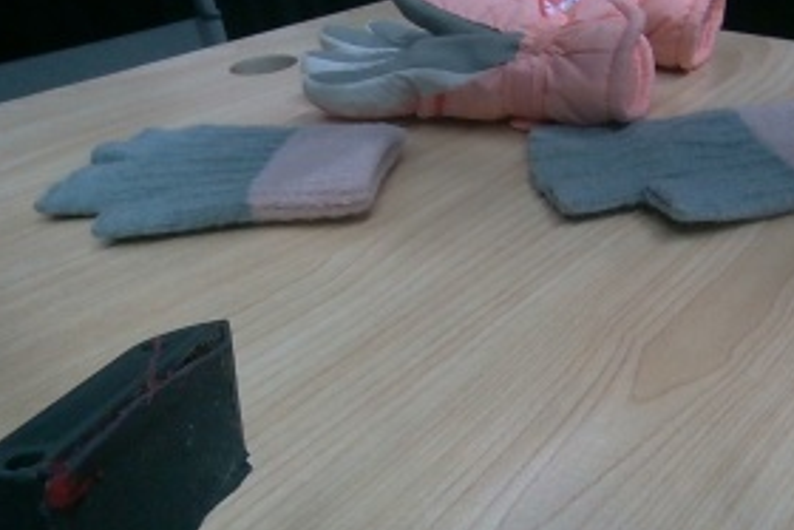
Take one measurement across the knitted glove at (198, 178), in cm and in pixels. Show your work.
Real size ~ 16.1 cm
Opposite edges: (45, 194), (395, 158)
Size in the image = sqrt((395 - 45)**2 + (194 - 158)**2) = 352 px
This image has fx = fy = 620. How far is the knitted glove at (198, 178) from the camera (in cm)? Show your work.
Distance = focal length * real size / size in the image = 620 * 16.1 / 352 = 28.4 cm
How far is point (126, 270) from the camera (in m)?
0.242
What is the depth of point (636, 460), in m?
0.157
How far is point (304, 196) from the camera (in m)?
0.255
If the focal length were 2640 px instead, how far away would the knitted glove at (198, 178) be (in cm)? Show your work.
Distance = focal length * real size / size in the image = 2640 * 16.1 / 352 = 120.8 cm
